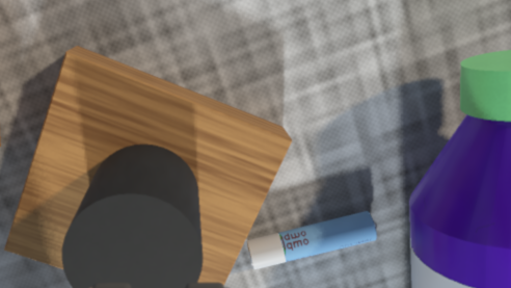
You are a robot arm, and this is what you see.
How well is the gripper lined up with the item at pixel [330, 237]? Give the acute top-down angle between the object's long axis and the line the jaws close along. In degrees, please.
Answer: 14
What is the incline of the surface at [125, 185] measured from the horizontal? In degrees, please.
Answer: 90
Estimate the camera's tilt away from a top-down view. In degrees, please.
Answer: 18
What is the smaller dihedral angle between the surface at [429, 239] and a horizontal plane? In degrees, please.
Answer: 78
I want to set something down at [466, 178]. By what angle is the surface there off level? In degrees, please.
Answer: 70
